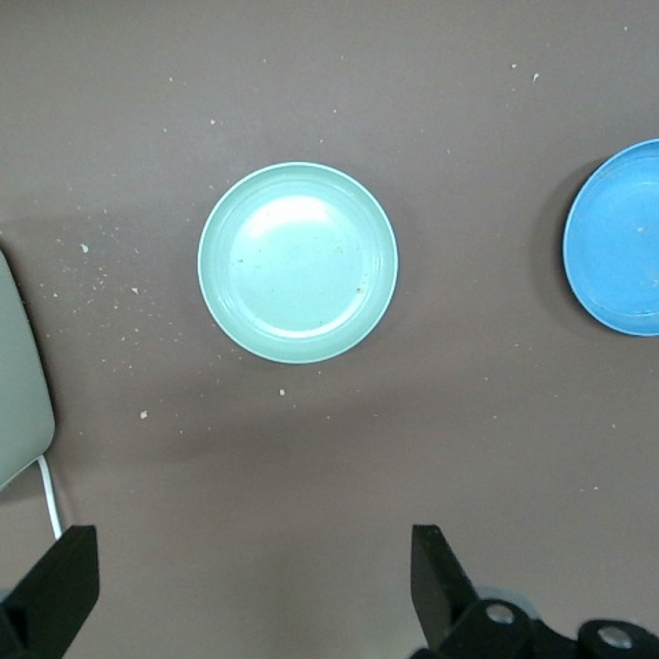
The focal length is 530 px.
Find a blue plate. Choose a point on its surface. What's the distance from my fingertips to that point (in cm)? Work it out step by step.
Where the fingertips would meet: pixel (256, 536), depth ≈ 16.4 cm
Blue plate: pixel (644, 239), depth ≈ 54.9 cm
Ahead = object depth − fingertip depth = 54.9 − 16.4 = 38.5 cm
Right of the fingertips ≈ 37.9 cm
Down from the fingertips ≈ -16.2 cm
Straight-line distance = √(ahead² + right² + down²) = √(38.5² + 37.9² + (-16.2)²) = 56.4 cm
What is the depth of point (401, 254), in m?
0.551
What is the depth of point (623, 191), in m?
0.540
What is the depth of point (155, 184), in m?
0.533
